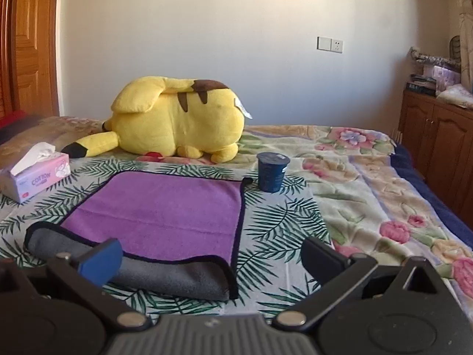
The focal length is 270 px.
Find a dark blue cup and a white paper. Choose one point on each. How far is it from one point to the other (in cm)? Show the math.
Dark blue cup: pixel (271, 163), depth ≈ 51.6 cm
White paper: pixel (39, 151), depth ≈ 48.8 cm
Offset in the image plane ≈ 48.0 cm
Depth offset = 51.6 - 48.8 = 2.8 cm
Distance = sqrt(offset in the image plane^2 + depth offset^2) = sqrt(48.0^2 + 2.8^2) = 48.1 cm
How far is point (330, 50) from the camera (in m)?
1.456
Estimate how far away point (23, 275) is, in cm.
6.7
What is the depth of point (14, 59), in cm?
77.3
